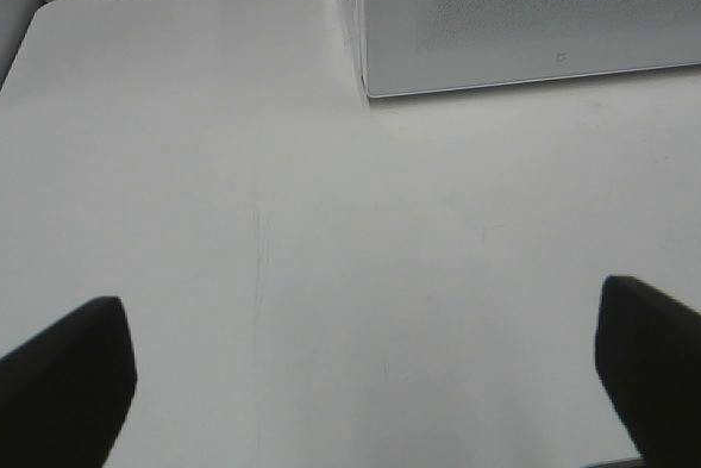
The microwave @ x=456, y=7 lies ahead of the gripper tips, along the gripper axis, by 36.0 cm.
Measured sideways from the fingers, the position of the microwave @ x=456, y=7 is 7.2 cm to the right.
